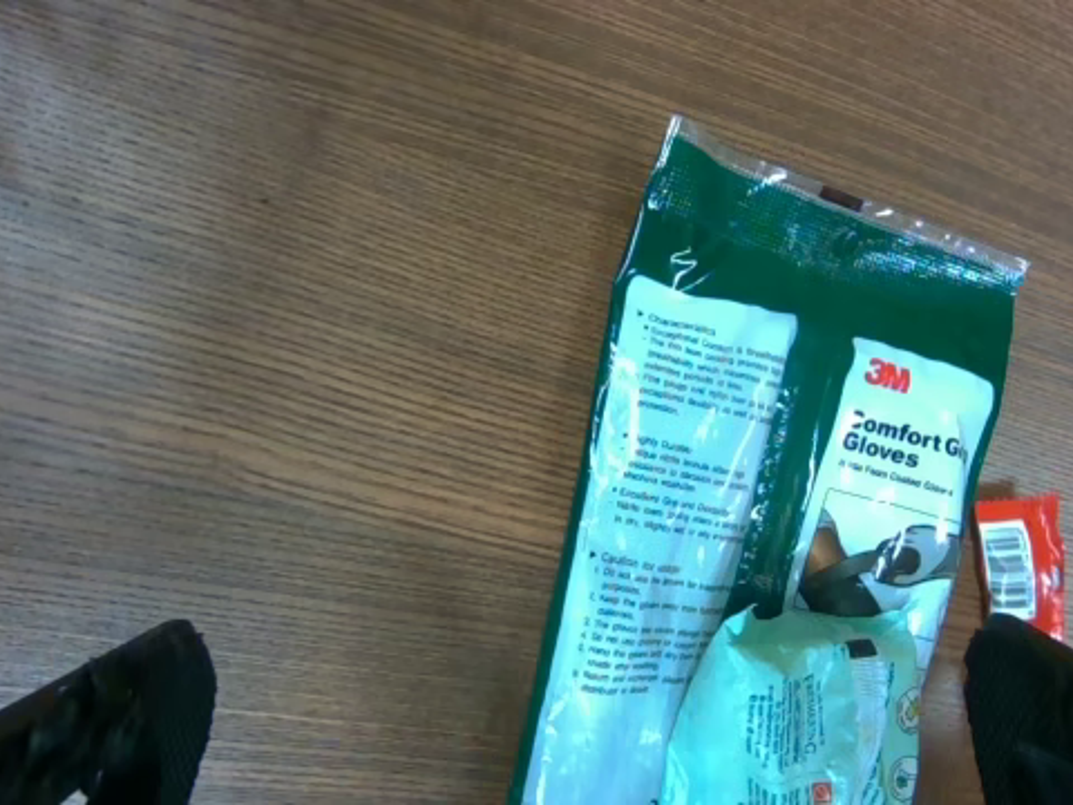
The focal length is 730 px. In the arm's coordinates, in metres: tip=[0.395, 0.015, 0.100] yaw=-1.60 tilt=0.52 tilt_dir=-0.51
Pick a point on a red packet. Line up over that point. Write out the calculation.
Red packet: at (1020, 537)
Spot straight below the gripper: (487, 525)
Gap right in the picture ≈ 0.182 m
Gap up in the picture ≈ -0.010 m
Picture right, in the arm's axes = (cos(yaw), sin(yaw)) = (cos(-1.60), sin(-1.60)) = (-0.029, -1.000)
Picture up, in the arm's axes = (-sin(yaw), cos(yaw)) = (1.000, -0.029)
Move = gap right × picture right + gap up × picture up = 0.182 × (-0.029, -1.000) + (-0.010) × (1.000, -0.029) = (-0.015, -0.182) m
New position = tip + move = (0.395, 0.015) + (-0.015, -0.182) = (0.380, -0.167) m
Distance to move = √((-0.015)² + (-0.182)²) = 0.183 m
Lined up before the move (within 0.02 m)? 0.183 ≥ 0.02, so no
